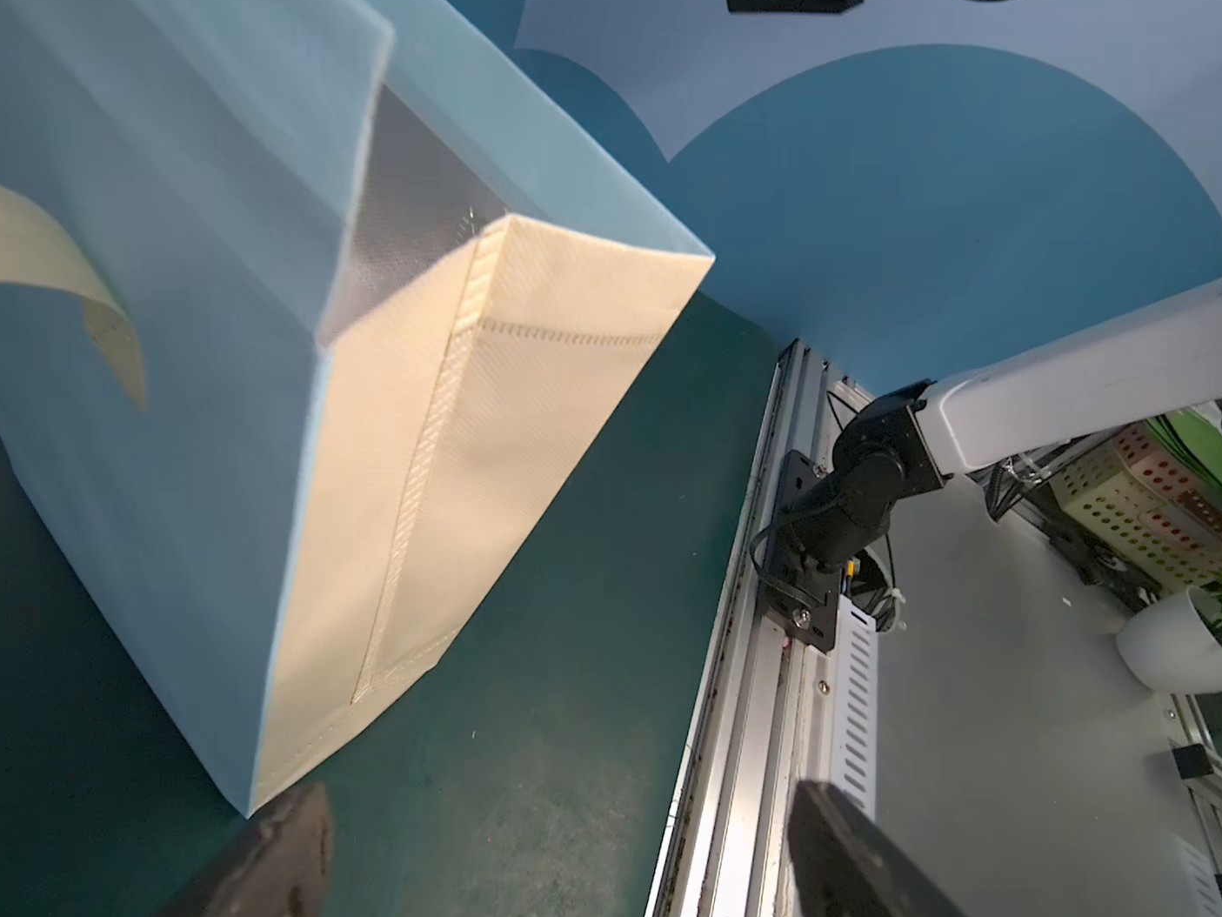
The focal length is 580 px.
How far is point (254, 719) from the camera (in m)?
0.18
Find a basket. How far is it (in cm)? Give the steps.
Pixel: (1164, 518)
Endpoints: (1132, 562), (1200, 479)
Size in the image = √((1200 - 1132)² + (562 - 479)²) = 107 px
Actual size ≈ 11.8 cm
Depth = focal length × actual size / size in the image = 580 × 11.8 / 107 = 64.0 cm
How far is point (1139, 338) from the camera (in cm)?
32.5
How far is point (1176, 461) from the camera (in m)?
0.63
